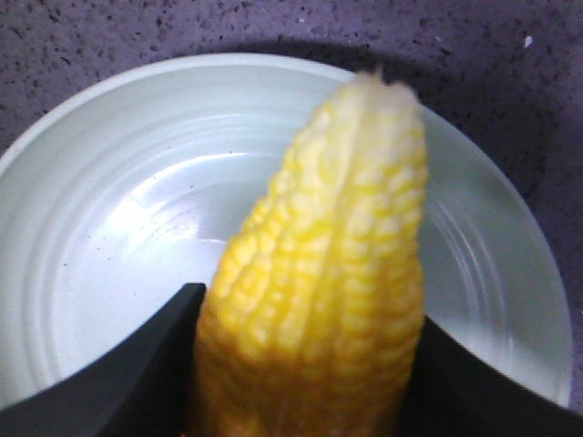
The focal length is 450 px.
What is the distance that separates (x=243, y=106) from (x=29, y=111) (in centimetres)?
8.2

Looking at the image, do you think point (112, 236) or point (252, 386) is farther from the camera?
point (112, 236)

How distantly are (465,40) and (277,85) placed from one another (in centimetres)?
6.2

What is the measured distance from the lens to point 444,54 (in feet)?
0.473

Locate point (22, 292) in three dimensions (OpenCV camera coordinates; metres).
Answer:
(-0.094, 0.031, 0.159)

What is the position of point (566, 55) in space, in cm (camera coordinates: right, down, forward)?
(8.6, -4.7, 14.3)

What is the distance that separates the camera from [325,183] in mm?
81

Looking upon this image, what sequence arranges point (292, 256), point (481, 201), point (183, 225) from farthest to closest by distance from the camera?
point (183, 225)
point (481, 201)
point (292, 256)

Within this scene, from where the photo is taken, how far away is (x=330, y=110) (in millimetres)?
82

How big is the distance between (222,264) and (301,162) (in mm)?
29

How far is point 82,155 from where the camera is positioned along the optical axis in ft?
0.470

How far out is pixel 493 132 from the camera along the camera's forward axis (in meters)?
0.148

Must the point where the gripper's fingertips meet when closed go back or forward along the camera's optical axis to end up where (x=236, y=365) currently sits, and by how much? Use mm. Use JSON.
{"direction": "back", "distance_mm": 34}

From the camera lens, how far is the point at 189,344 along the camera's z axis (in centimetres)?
9.8

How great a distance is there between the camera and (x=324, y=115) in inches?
3.24

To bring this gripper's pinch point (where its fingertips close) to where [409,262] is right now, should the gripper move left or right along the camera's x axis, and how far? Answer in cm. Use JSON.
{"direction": "right", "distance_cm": 2.2}

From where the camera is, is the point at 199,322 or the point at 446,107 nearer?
the point at 199,322

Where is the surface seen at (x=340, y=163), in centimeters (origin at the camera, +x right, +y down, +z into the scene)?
(0.9, -0.7, 8.0)

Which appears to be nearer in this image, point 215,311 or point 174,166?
point 215,311

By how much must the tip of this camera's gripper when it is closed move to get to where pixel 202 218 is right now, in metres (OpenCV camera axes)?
(-0.030, -0.025, 0.035)

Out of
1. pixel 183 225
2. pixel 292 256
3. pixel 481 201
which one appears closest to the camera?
pixel 292 256

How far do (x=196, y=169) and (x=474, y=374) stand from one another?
10.4 centimetres

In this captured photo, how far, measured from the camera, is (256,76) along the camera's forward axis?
0.131 meters

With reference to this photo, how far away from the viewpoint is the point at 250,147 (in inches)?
5.71

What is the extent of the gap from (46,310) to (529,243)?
0.534 feet

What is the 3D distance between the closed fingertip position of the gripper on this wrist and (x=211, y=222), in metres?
0.050

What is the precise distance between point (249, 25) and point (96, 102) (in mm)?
54
